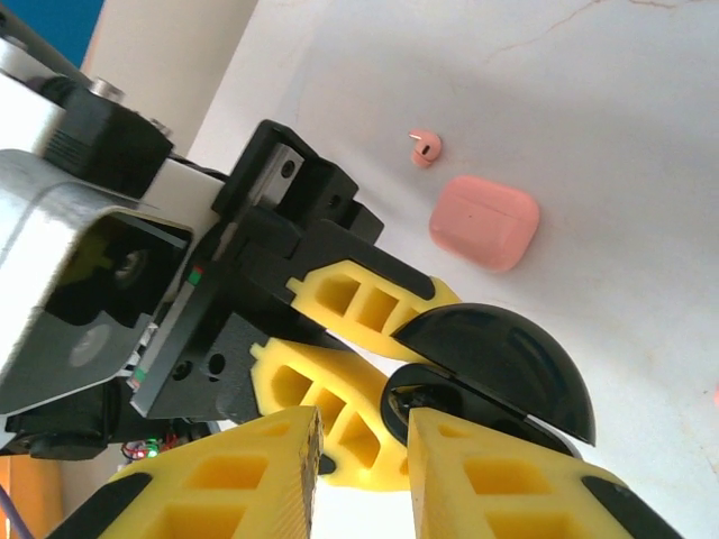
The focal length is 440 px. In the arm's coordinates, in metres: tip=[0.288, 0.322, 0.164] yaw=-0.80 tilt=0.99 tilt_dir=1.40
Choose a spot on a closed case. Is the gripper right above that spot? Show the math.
Closed case: at (485, 222)
Where the gripper would land: (406, 424)
Offset right in the picture ≈ -0.028 m, ignoring height (the point only appears right of the landing spot because of the viewpoint)
Offset up in the picture ≈ 0.094 m
Picture right, in the arm's axes = (cos(yaw), sin(yaw)) = (cos(-0.80), sin(-0.80)) = (0.697, -0.717)
Picture up, in the arm's axes = (-sin(yaw), cos(yaw)) = (0.717, 0.697)
Move = offset right * picture right + offset up * picture up = -0.028 * (0.697, -0.717) + 0.094 * (0.717, 0.697) = (0.048, 0.086) m
New position = tip + move = (0.288, 0.322) + (0.048, 0.086) = (0.336, 0.408) m
Distance to move = sqrt(0.048^2 + 0.086^2) = 0.098 m
Lined up (within 0.02 m)? 0.098 >= 0.02, so no
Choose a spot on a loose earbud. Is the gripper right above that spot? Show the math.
Loose earbud: at (426, 147)
Where the gripper would land: (406, 424)
Offset right in the picture ≈ -0.067 m, ignoring height (the point only appears right of the landing spot because of the viewpoint)
Offset up in the picture ≈ 0.157 m
Picture right, in the arm's axes = (cos(yaw), sin(yaw)) = (cos(-0.80), sin(-0.80)) = (0.697, -0.717)
Picture up, in the arm's axes = (-sin(yaw), cos(yaw)) = (0.717, 0.697)
Move = offset right * picture right + offset up * picture up = -0.067 * (0.697, -0.717) + 0.157 * (0.717, 0.697) = (0.066, 0.157) m
New position = tip + move = (0.288, 0.322) + (0.066, 0.157) = (0.354, 0.479) m
Distance to move = sqrt(0.066^2 + 0.157^2) = 0.170 m
Lined up (within 0.02 m)? 0.170 >= 0.02, so no
